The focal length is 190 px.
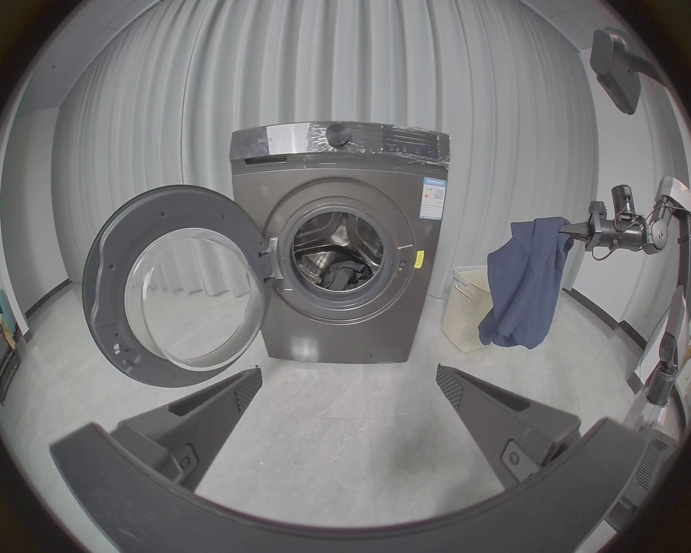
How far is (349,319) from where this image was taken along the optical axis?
62.6 centimetres

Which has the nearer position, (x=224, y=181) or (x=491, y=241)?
(x=224, y=181)

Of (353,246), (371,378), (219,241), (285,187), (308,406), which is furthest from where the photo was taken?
(353,246)

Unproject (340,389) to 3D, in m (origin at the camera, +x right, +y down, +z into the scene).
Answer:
(-0.020, 0.425, 0.635)

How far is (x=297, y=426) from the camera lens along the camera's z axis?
1.622ft

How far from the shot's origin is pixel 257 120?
74.4cm

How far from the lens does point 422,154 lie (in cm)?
39.4

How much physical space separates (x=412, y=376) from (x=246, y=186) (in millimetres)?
882

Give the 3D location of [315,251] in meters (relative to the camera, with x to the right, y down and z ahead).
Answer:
(-0.137, -0.109, 0.841)

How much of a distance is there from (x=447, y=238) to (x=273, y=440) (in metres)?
1.279

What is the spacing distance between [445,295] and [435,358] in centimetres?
62.0

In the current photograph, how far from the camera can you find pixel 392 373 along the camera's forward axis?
702mm

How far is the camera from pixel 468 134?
2.462 feet

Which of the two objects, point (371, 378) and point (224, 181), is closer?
point (371, 378)

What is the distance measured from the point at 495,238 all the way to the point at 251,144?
1415 mm

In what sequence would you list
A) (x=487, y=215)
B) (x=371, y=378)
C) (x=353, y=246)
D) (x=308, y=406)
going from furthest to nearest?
(x=487, y=215)
(x=353, y=246)
(x=371, y=378)
(x=308, y=406)

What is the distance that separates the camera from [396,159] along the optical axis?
1.330 feet

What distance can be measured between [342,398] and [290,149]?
787 mm

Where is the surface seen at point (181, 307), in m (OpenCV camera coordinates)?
(-1.103, 0.215, 1.001)

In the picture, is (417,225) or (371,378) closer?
(417,225)

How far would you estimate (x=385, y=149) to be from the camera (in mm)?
393

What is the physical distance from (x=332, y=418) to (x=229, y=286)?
104.0cm

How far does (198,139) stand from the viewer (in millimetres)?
736
